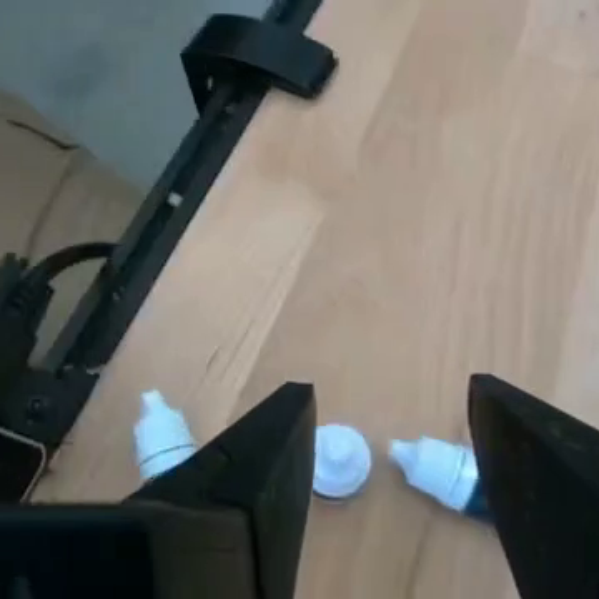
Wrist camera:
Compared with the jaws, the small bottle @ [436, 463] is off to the right.
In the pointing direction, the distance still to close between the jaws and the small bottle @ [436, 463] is 0.03m.
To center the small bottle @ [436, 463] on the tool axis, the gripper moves 0.02m to the right and 0.04m down.
